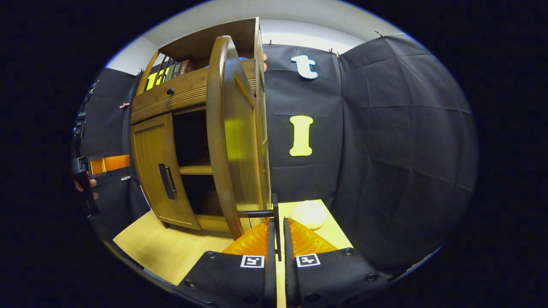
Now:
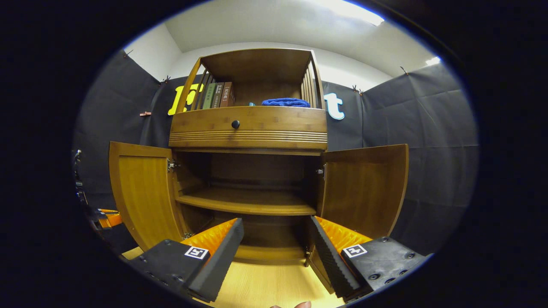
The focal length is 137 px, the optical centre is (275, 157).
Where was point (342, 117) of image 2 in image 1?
[315, 76]
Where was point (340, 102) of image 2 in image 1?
[312, 62]
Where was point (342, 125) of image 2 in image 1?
[316, 84]
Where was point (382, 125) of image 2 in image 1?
[361, 84]
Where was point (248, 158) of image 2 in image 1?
hidden
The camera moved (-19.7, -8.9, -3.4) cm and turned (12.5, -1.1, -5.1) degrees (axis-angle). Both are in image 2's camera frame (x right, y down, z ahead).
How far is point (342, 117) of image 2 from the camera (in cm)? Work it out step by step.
Match in image 1: (315, 76)
Lens distortion: too large to triangulate
Depth by eye ≈ 108.9 cm
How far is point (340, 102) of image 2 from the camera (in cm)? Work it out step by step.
Match in image 1: (312, 62)
Lens distortion: too large to triangulate
Depth by eye ≈ 110.8 cm
